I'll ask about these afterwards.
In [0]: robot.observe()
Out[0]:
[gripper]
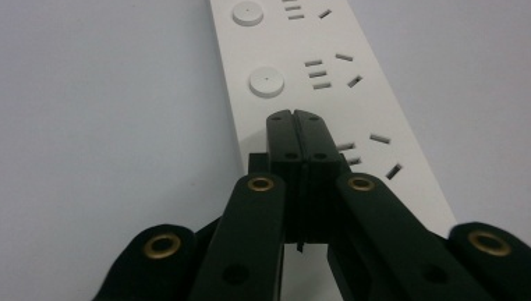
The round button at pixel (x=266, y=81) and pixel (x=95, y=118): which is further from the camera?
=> pixel (x=95, y=118)
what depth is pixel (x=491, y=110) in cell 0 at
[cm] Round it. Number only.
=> 16
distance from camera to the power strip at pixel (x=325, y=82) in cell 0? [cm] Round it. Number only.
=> 13
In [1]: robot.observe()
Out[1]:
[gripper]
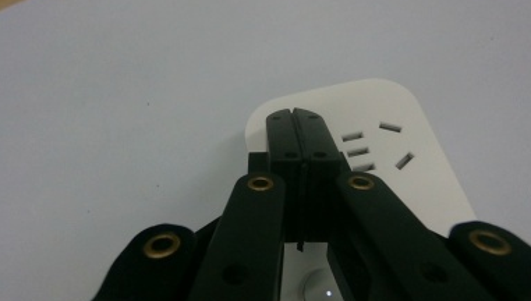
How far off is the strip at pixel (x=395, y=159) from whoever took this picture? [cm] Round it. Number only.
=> 10
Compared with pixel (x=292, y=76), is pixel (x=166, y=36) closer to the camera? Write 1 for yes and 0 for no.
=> 0
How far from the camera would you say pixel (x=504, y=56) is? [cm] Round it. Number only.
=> 16
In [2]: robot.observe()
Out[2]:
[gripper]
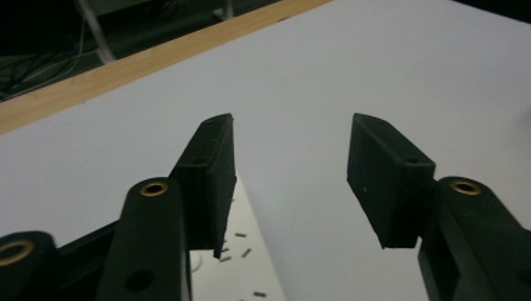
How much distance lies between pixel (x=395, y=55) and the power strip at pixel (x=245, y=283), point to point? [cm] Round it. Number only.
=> 38
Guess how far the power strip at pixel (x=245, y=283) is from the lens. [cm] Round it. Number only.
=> 19
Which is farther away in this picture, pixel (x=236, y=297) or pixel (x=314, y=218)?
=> pixel (x=314, y=218)
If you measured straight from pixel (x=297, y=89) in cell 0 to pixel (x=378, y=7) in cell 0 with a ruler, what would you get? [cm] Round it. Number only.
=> 11
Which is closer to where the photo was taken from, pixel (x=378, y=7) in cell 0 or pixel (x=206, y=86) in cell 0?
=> pixel (x=206, y=86) in cell 0
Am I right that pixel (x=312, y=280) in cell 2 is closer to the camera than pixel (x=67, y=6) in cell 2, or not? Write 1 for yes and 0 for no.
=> 1
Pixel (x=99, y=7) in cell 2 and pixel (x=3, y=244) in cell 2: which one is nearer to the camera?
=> pixel (x=3, y=244) in cell 2
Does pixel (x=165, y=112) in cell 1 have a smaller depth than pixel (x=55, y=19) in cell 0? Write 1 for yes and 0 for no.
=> 1
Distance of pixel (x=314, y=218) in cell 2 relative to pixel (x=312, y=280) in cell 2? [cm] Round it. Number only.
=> 5
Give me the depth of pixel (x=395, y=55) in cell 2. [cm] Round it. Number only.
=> 43
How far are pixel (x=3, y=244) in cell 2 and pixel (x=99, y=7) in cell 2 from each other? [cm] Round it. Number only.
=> 178
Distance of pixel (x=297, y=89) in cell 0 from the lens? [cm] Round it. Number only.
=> 13
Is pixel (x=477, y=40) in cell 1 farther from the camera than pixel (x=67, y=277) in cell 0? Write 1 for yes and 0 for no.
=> 1
